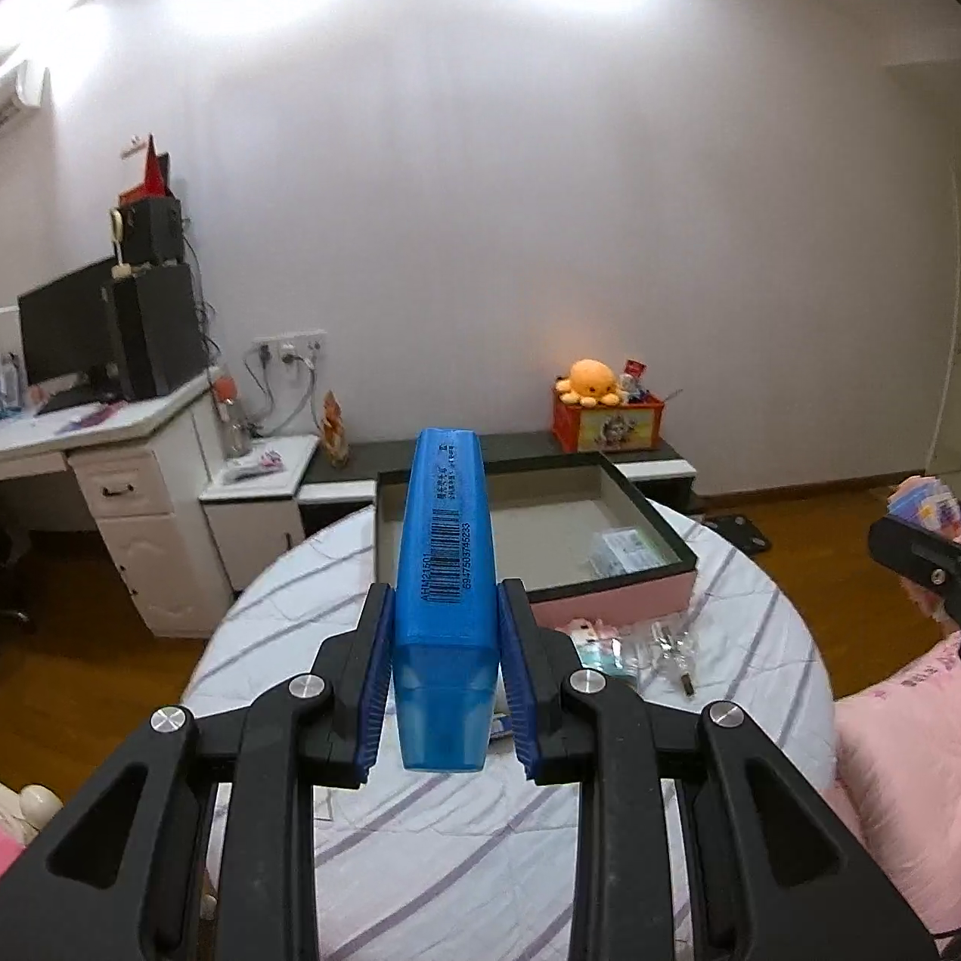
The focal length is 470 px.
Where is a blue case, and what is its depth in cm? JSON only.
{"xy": [444, 648], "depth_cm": 9.9}
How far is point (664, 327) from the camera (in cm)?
141.6
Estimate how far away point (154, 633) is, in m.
1.250
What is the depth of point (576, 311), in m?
1.390
